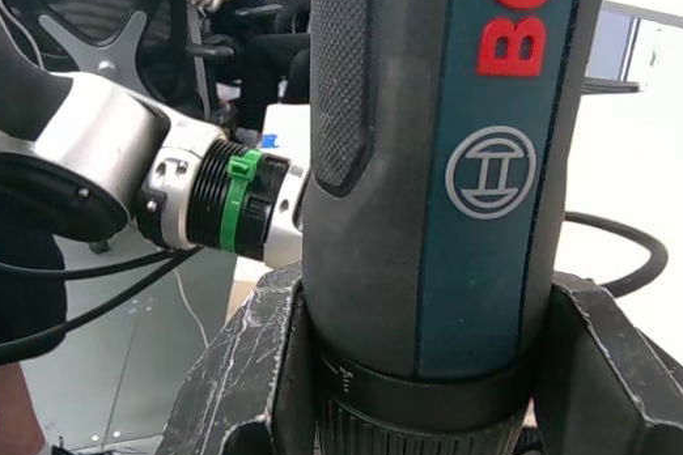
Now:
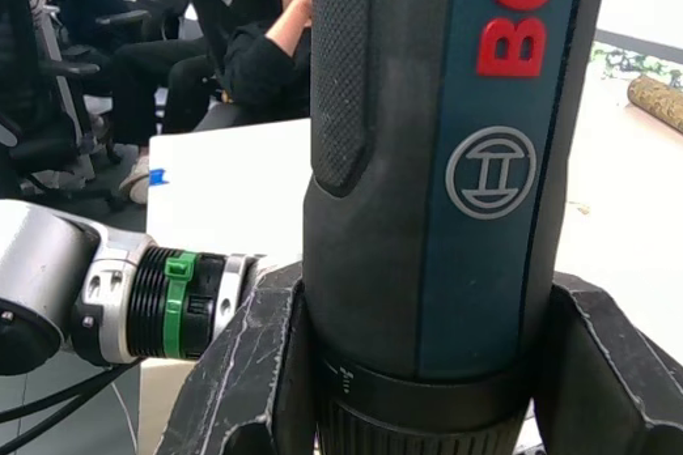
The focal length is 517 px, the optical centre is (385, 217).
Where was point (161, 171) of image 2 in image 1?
[274, 137]
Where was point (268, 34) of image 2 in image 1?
hidden
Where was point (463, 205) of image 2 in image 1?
moved
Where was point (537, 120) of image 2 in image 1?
on the gripper
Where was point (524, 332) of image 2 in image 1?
on the gripper
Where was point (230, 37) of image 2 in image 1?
hidden
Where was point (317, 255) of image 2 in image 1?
on the gripper
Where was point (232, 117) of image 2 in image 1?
hidden
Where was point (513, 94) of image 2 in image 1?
on the gripper
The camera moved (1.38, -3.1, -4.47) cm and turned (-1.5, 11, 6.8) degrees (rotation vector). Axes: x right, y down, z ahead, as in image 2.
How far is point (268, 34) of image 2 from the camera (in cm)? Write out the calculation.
In image 1: hidden, so can't triangulate
Depth by eye ≈ 103.3 cm
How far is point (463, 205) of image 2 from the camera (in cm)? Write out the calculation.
In image 1: it moved, so can't triangulate
Depth by eye ≈ 6.1 cm
